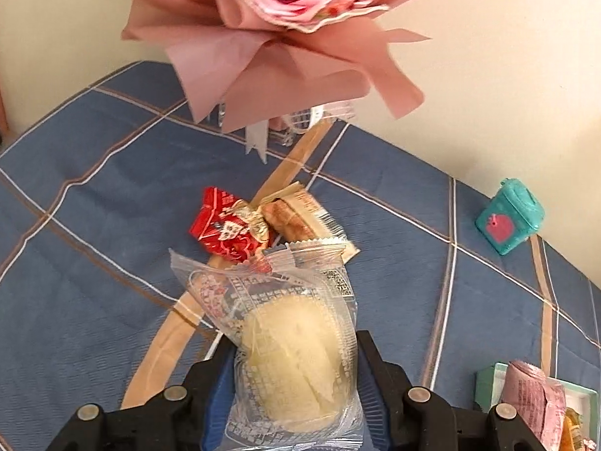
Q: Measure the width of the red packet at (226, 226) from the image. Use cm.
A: 6.6 centimetres
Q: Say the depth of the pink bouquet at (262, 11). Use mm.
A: 167 millimetres
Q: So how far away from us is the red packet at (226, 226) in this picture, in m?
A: 0.238 metres
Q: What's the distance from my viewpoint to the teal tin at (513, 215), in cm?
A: 33.3 centimetres
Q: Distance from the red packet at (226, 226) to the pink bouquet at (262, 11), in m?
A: 0.174 metres
